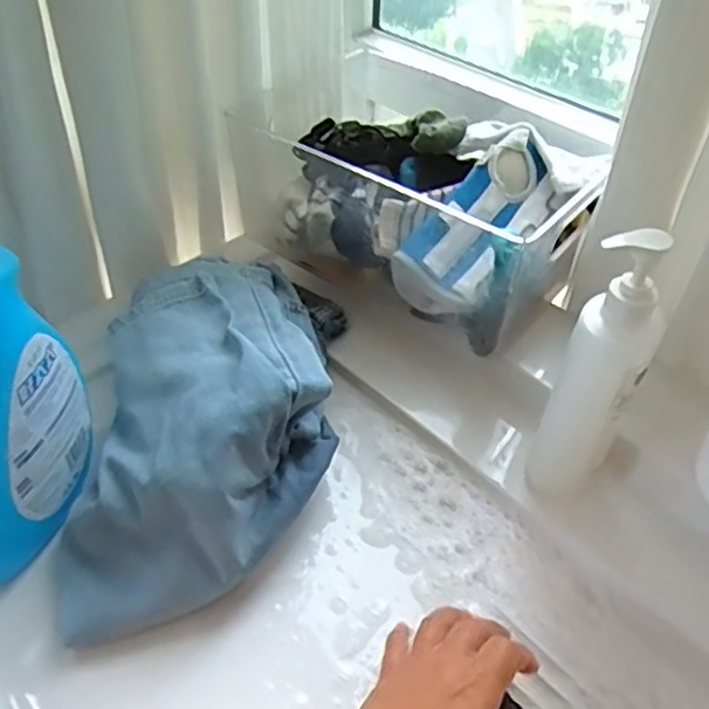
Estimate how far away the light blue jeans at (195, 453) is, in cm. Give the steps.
Endpoints: (225, 258), (134, 633)
Actual size ≈ 33.0 cm
Apparent size = sqrt((225 - 134)^2 + (633 - 258)^2) = 386 px
Focal length ≈ 730 px
Distance from the camera = focal length * actual size / apparent size = 730 * 33.0 / 386 = 62.4 cm
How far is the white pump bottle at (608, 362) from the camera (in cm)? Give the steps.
Endpoints: (653, 227), (559, 496)
Actual size ≈ 20.7 cm
Apparent size = sqrt((653 - 559)^2 + (496 - 227)^2) = 285 px
Distance from the camera = focal length * actual size / apparent size = 730 * 20.7 / 285 = 53.0 cm
